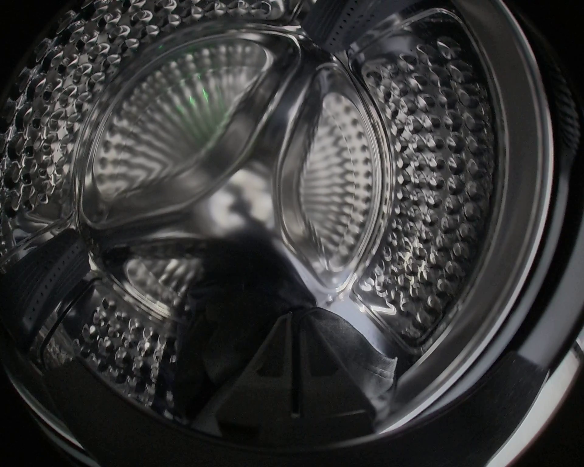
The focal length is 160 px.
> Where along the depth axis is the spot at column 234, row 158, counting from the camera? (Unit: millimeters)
155 mm
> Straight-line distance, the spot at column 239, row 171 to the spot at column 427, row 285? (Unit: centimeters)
29.2 cm
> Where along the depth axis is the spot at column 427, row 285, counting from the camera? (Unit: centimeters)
18.0 cm
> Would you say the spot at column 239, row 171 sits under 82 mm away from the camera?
No
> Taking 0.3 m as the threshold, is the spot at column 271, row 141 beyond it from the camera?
No
